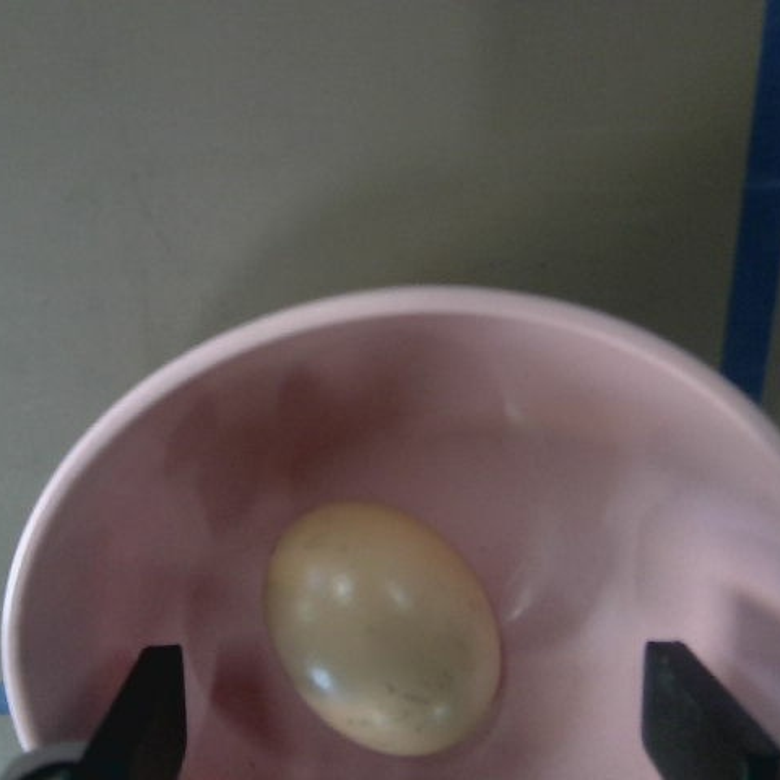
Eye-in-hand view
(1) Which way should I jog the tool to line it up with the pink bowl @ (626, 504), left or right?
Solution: Right
